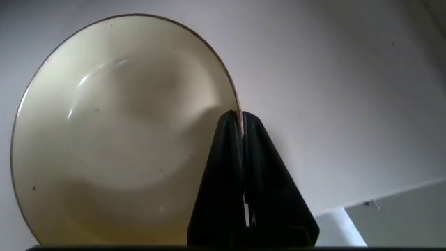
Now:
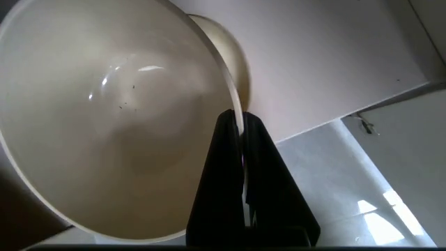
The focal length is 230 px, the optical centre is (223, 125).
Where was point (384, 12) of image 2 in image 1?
[427, 62]
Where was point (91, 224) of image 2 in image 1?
out of view
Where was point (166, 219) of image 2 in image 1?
out of view
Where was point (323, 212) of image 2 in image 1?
out of view
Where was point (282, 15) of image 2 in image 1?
[292, 47]
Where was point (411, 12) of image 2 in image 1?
out of view
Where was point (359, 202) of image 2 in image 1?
out of view
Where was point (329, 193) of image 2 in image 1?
out of view
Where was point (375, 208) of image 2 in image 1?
out of view
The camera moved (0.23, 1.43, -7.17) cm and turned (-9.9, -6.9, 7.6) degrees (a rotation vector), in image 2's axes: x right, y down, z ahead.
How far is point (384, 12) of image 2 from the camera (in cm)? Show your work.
Same point in image 1: (427, 62)
Lens distortion: small
With the camera's turn undone = (427, 62) rotated by (9.9, 6.9, -7.6) degrees = (488, -31)
Shift in x = 488 - 384 = 104 px
Pixels from centre = 488 - 223 = 265 px
Depth = (focal length · move right - pixels from centre · move ahead) / shift = (230 · 0.23 - 265 · (-7.17)) / 104 = (52.9 - (-1900.05)) / 104 = 1952.95 / 104 = 18.8 cm
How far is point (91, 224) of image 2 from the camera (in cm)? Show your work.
Same point in image 1: out of view, so can't triangulate
Estimated depth ≈ 15.9 cm
